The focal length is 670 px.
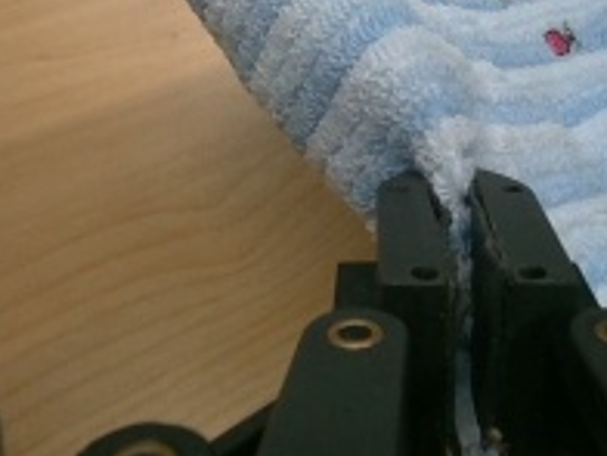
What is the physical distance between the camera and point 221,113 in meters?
0.281

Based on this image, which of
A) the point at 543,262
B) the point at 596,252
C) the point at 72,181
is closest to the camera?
the point at 543,262

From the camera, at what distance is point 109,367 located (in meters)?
0.213

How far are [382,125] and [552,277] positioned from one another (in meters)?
0.048

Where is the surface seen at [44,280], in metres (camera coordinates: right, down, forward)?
(-0.083, 0.017, 0.229)

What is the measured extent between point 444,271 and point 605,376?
0.023 metres

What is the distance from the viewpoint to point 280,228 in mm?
247

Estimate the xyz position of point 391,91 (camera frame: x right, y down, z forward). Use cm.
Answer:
(1.5, -2.3, 11.2)

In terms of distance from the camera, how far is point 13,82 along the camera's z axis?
0.933 ft

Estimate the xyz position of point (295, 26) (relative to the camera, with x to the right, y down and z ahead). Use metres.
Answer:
(-0.001, -0.037, 0.124)

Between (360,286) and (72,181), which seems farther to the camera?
(72,181)

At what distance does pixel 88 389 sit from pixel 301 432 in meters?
0.165

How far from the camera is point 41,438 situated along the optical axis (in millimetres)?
199

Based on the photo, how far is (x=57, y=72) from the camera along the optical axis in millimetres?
290

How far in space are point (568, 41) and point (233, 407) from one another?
141 mm

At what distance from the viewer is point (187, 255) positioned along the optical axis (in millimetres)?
238

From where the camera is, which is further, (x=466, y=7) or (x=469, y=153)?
(x=466, y=7)

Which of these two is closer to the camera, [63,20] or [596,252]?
[596,252]

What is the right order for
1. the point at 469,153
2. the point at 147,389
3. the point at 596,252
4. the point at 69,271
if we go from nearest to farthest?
1. the point at 469,153
2. the point at 596,252
3. the point at 147,389
4. the point at 69,271

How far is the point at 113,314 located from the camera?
8.77 inches

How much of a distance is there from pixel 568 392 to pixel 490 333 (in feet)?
0.044

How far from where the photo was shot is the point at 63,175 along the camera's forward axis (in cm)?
25.6

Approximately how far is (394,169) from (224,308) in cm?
12.1
